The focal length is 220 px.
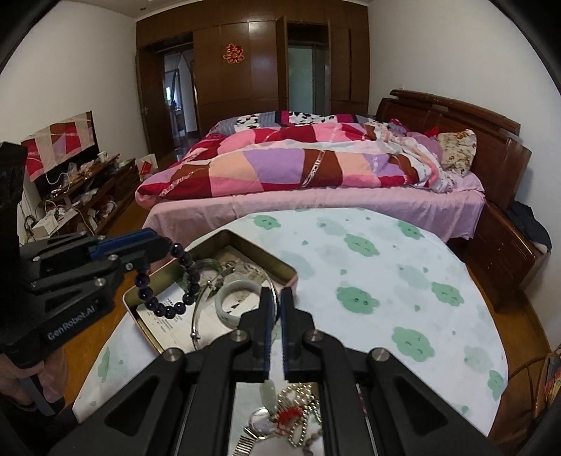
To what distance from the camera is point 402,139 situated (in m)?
1.13

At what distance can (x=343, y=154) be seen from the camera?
943mm

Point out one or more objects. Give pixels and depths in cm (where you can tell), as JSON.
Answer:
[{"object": "patchwork quilt", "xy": [291, 165], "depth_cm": 86.0}, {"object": "bed", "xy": [349, 198], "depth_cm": 86.7}, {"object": "open tin box", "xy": [154, 342]}, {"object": "white jade bangle", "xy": [233, 303]}, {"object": "tablecloth", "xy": [368, 267], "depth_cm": 33.2}, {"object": "thin silver bangle", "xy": [198, 316]}]

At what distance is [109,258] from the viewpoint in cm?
10.7

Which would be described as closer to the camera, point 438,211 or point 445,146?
point 438,211

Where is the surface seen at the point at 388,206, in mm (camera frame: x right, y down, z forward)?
(516, -150, 860)

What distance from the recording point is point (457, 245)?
1076 mm

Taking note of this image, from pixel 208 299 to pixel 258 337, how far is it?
0.767 ft

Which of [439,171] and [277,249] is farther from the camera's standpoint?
[439,171]

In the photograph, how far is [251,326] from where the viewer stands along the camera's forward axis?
0.285 feet

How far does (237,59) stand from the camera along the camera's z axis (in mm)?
2241

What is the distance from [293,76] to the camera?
3.04 meters

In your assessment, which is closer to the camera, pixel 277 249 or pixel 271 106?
pixel 277 249

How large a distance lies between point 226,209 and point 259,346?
2.617 ft

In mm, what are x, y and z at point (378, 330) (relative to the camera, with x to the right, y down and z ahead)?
(140, 121, 243)

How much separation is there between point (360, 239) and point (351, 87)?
3.36 m

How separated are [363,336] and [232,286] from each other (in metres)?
0.19

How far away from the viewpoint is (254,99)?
2.69 metres
